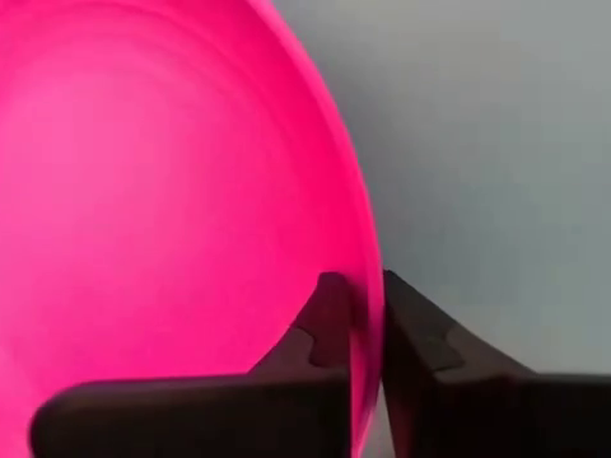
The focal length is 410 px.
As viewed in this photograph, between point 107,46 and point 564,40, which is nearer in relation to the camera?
point 564,40

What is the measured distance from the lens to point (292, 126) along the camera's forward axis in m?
0.111

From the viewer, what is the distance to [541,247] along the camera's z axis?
0.336ft

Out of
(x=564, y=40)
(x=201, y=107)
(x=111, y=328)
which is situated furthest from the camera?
(x=111, y=328)

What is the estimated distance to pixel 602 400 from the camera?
3.5 centimetres

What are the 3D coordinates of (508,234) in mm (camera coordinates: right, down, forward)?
(52, 1, 104)

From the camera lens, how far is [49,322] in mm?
147

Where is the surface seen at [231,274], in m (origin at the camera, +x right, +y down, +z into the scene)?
(-0.023, 0.014, 0.126)

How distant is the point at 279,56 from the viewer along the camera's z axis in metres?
0.105

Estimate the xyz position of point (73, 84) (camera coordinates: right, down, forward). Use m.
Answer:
(-0.072, -0.045, 0.130)

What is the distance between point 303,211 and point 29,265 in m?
0.102

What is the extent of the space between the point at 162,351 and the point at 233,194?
0.194 feet

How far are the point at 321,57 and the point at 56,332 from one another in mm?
129

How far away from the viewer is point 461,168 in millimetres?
105

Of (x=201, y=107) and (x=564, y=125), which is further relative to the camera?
(x=201, y=107)

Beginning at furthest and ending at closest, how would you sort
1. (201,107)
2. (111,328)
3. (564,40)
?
(111,328) → (201,107) → (564,40)

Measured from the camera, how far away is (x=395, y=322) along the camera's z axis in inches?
3.03

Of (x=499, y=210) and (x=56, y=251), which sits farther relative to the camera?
(x=56, y=251)

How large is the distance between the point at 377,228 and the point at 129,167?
0.259ft

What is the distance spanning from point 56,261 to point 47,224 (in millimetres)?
13

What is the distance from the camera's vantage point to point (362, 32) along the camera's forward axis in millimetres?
106

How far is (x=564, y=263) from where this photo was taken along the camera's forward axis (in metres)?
0.102

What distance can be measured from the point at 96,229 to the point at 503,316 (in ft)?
0.416
